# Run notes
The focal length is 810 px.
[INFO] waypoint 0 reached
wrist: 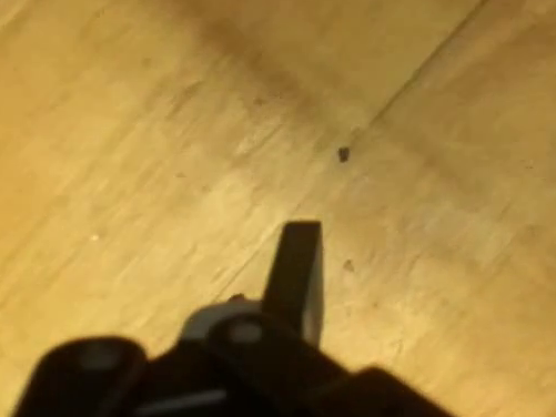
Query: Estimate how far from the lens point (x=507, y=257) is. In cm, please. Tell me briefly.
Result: 33.1cm or so.
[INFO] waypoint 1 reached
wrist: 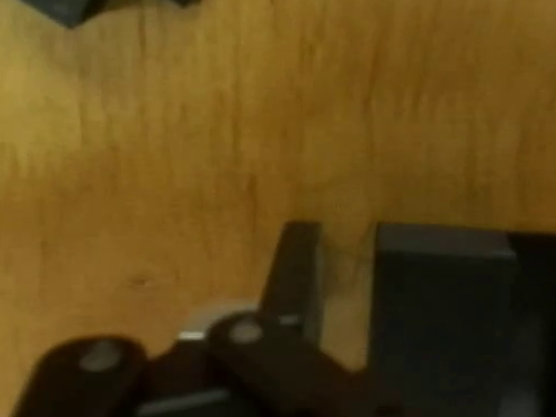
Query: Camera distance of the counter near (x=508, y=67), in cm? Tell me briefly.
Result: Estimated at 14.4cm.
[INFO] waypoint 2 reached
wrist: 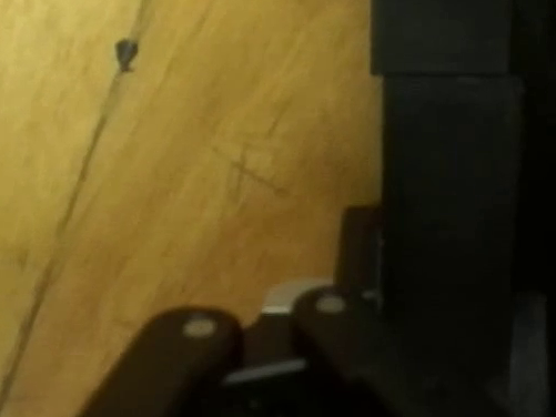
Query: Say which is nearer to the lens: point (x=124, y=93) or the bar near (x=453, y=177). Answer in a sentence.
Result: That's the bar near (x=453, y=177).
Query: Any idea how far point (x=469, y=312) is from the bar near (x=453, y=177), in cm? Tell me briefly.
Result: About 2.5cm.
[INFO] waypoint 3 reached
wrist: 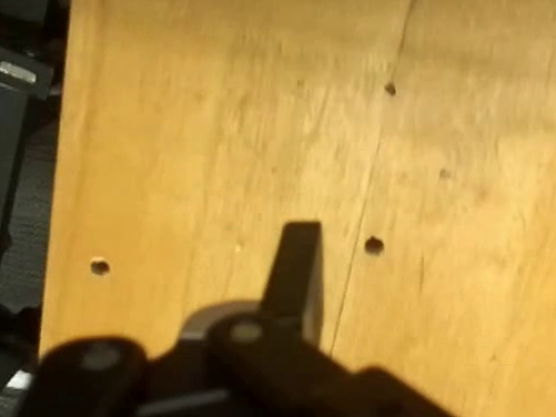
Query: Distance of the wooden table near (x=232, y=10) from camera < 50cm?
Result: Yes.
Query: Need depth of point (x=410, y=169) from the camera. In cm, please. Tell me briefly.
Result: Close to 36.7cm.
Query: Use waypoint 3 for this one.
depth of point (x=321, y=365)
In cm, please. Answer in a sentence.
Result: Point (x=321, y=365) sits about 10.7cm away.
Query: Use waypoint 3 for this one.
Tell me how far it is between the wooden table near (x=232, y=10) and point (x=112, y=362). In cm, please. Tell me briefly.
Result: About 26.2cm, straight-line.
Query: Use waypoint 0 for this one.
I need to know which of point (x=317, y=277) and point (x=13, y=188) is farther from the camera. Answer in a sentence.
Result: Point (x=13, y=188) is farther.
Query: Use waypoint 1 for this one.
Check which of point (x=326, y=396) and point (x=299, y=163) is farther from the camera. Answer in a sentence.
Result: Point (x=299, y=163) is further.
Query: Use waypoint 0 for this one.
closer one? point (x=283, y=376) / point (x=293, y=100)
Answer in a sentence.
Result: It's point (x=283, y=376).
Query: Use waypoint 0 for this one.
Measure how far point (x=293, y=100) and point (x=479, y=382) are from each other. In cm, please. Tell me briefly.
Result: Estimated: 14.5cm.
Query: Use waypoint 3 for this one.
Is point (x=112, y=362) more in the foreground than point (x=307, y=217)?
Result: Yes.
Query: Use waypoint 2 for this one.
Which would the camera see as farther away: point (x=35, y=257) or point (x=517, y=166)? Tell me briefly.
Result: Point (x=35, y=257).
